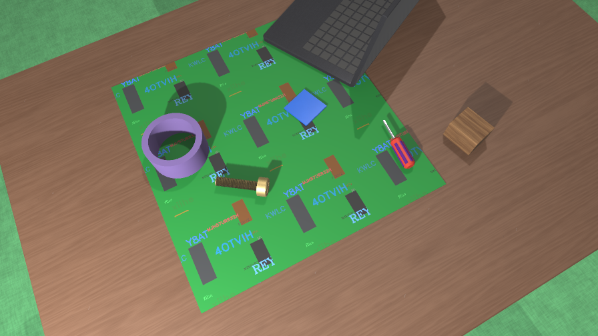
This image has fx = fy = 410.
1. Which of these is closer to the viewer: the block at [468, 131] or the spot at pixel [404, 23]?
the block at [468, 131]
2. Give me the range from the camera to the tile at [305, 107]. Report lengths in inches.
28.5 inches
3. The spot at pixel [193, 151] is how far from the camera in inches?
25.3 inches
4. How much distance lies between the block at [468, 131] and the tile at [305, 107], point to point in inches?
10.7 inches
5. Now find how far the spot at pixel [172, 163] is from the screwdriver at [401, 150]. Report lengths in inches.
14.4 inches
6. How distant is the spot at pixel [479, 213] from the spot at pixel [354, 80] in inches?
11.9 inches
7. Depth of the screwdriver at [401, 150] from the viewer in inches?
26.3 inches
